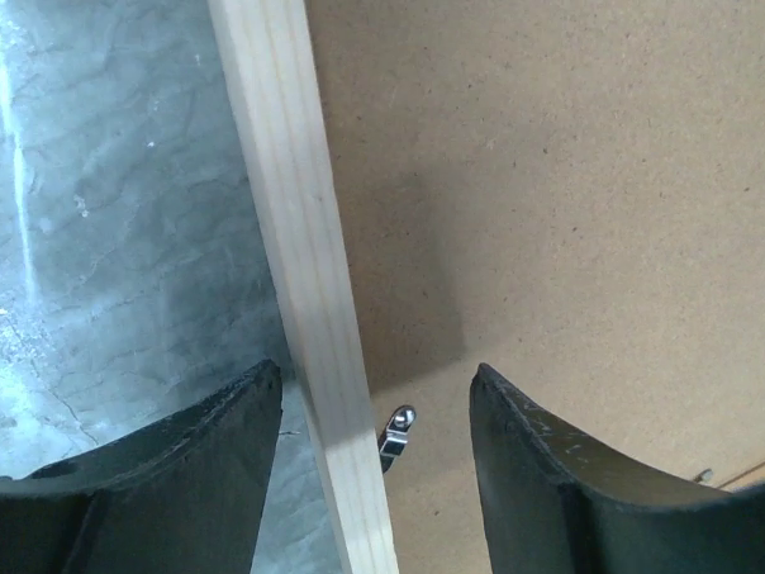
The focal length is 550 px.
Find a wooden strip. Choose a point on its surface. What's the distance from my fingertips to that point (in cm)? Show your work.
Where the fingertips would meet: pixel (373, 372), depth ≈ 14.9 cm
Wooden strip: pixel (261, 28), depth ≈ 10.5 cm
Ahead = object depth − fingertip depth = 10.5 − 14.9 = -4.4 cm
Right of the fingertips ≈ -2.0 cm
Down from the fingertips ≈ -7.1 cm
Straight-line distance = √(ahead² + right² + down²) = √((-4.4)² + (-2.0)² + (-7.1)²) = 8.6 cm
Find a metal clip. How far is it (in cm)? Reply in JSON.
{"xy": [395, 433], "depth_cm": 16.7}
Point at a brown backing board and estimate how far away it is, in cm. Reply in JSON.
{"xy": [633, 170], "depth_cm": 16.8}
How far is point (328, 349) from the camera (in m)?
0.14
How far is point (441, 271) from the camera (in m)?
0.15
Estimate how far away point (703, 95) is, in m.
0.17
